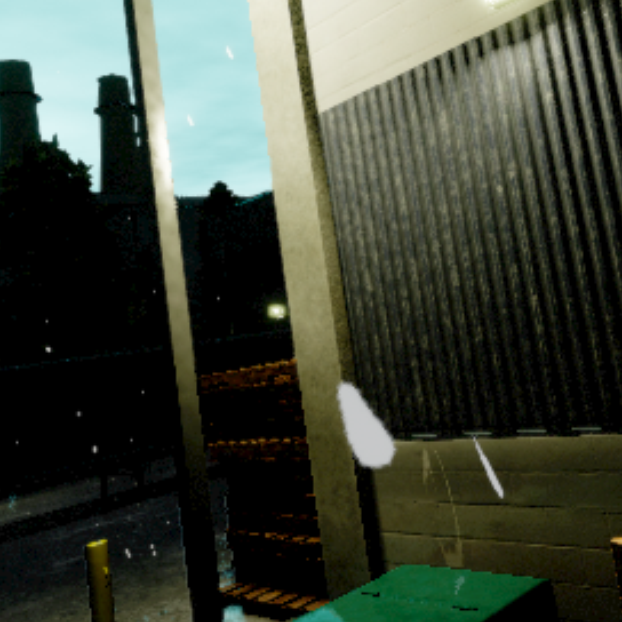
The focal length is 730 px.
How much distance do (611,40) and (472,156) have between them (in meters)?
1.61

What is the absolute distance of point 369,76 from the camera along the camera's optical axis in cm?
721

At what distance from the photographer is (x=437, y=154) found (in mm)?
6596

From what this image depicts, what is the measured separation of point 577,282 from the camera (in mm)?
5577

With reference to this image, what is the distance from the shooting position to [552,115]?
5594mm

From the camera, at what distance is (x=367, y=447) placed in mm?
493

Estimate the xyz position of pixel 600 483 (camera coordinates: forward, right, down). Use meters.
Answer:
(5.61, 2.29, 1.34)

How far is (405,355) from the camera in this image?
23.5 feet

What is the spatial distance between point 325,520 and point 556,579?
8.82 ft

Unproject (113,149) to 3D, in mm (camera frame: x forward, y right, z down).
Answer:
(63251, -15604, -13664)

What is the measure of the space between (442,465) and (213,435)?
13.7 feet

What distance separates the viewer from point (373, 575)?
24.8 feet

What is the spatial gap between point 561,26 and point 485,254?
2037 mm

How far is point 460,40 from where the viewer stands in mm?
6259

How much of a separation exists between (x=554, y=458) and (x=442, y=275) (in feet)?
6.22

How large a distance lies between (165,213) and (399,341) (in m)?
2.47

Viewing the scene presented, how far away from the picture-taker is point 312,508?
362 inches

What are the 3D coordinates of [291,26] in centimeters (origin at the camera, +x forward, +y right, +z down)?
(781, -18, -311)
